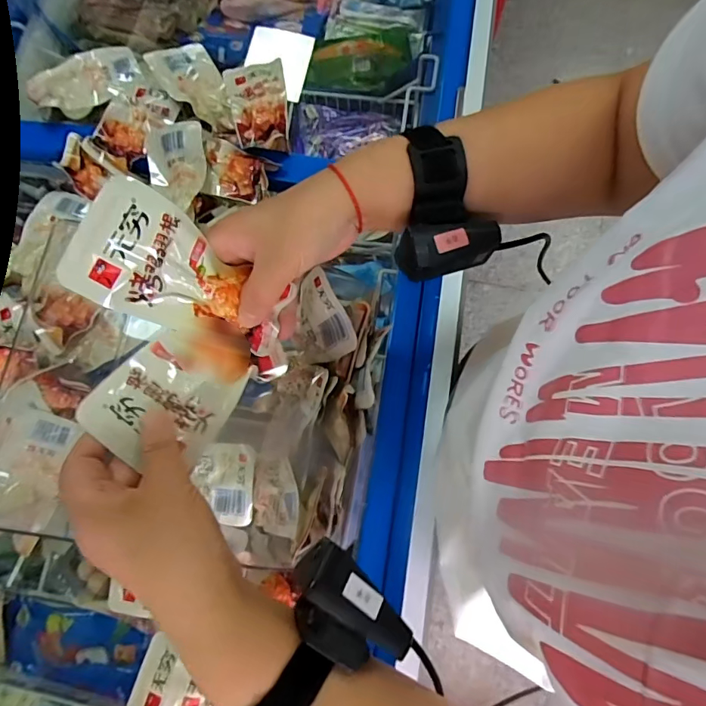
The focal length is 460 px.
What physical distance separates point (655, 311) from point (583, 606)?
115 millimetres

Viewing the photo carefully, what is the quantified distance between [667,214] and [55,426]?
54.2cm

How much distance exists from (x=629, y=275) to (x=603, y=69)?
1.841 m

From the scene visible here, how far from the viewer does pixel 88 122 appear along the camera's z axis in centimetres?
55.5

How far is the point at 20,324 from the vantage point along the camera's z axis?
498 mm

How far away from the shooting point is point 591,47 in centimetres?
157.9

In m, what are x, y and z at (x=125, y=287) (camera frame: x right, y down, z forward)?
(-0.144, -0.042, 0.292)

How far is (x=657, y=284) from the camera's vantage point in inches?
7.09

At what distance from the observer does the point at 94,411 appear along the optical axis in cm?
27.8

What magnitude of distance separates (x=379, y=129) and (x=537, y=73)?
1.073 m

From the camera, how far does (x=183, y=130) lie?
0.536 metres

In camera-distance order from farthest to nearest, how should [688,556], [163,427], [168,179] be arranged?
[168,179], [163,427], [688,556]

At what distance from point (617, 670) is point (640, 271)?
146mm

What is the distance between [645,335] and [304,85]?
738 millimetres

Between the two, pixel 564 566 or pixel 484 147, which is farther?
pixel 484 147

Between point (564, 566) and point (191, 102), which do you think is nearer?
point (564, 566)

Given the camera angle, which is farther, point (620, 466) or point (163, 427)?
point (163, 427)

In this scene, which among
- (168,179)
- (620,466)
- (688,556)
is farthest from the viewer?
(168,179)

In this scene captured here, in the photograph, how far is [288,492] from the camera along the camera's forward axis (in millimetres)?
385

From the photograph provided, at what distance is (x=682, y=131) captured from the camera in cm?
24.7

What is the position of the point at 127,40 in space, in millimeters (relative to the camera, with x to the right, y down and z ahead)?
(-370, -513, 753)

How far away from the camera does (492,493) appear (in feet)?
0.855

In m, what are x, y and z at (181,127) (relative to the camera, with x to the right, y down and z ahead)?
(-0.201, -0.264, 0.537)
